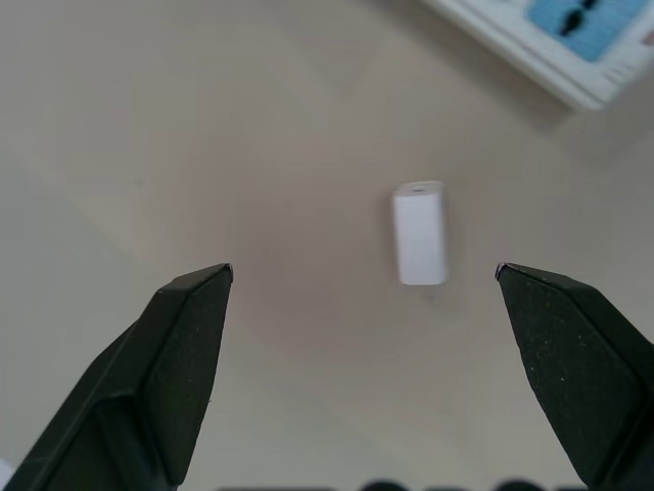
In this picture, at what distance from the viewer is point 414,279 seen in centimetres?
18.4

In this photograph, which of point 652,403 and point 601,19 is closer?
point 652,403

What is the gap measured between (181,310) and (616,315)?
0.08m

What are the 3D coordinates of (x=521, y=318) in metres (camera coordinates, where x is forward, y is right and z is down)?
(0.094, 0.046, 0.017)

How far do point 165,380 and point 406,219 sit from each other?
13.2 centimetres

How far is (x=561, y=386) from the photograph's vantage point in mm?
77

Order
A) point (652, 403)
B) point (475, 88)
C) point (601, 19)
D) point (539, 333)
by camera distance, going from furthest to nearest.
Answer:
point (475, 88) → point (601, 19) → point (539, 333) → point (652, 403)

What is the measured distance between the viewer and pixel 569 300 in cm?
7.5

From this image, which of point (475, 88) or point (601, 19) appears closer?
point (601, 19)

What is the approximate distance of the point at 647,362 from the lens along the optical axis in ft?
0.20

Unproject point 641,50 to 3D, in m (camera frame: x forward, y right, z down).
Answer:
(0.132, 0.104, -0.065)

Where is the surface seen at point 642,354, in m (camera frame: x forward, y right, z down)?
(0.063, 0.050, 0.017)

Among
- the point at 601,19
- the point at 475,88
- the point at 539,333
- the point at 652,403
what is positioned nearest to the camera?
the point at 652,403

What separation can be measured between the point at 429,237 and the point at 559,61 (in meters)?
0.08

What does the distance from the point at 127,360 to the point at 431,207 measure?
137 mm

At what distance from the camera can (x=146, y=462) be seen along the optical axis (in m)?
0.06

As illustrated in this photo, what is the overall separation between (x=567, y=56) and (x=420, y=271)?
0.10 metres

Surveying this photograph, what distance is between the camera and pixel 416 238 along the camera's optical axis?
0.18 m

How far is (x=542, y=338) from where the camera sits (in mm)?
84

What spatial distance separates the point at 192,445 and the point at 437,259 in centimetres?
13.2

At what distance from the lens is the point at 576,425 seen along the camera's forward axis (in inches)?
2.86

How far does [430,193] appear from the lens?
172mm
